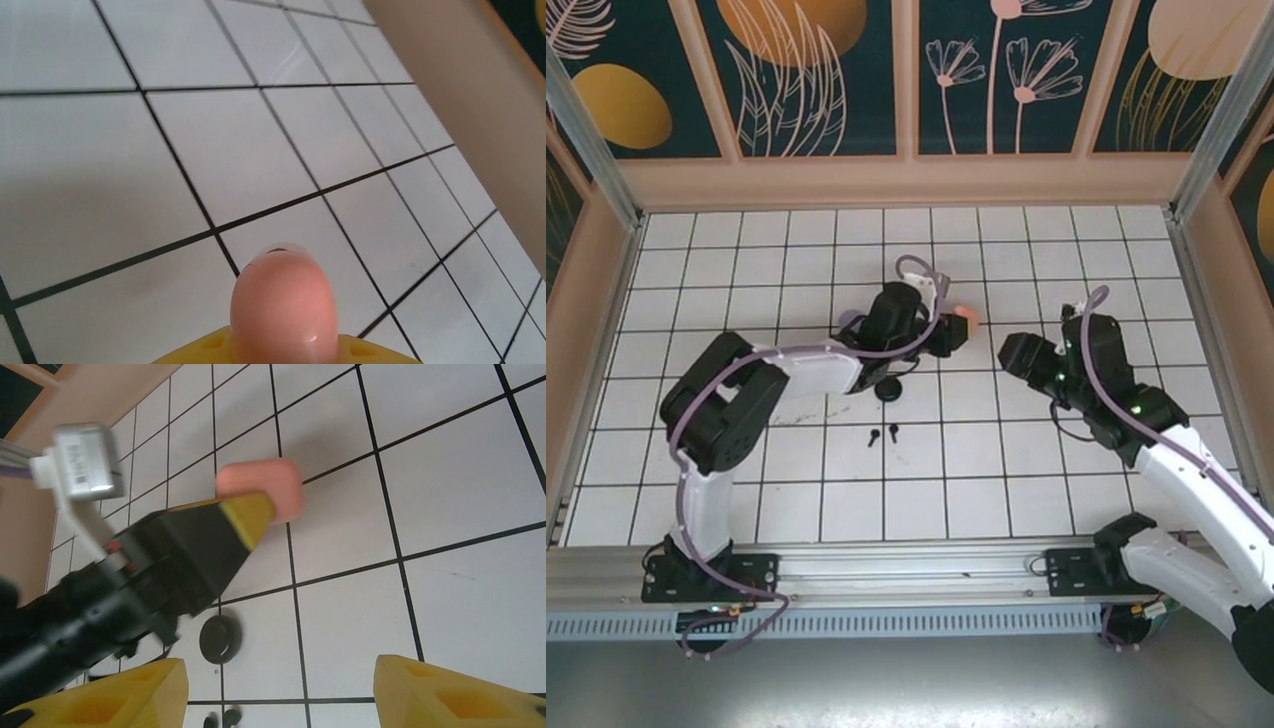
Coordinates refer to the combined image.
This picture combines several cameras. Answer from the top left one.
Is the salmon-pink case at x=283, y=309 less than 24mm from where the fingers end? No.
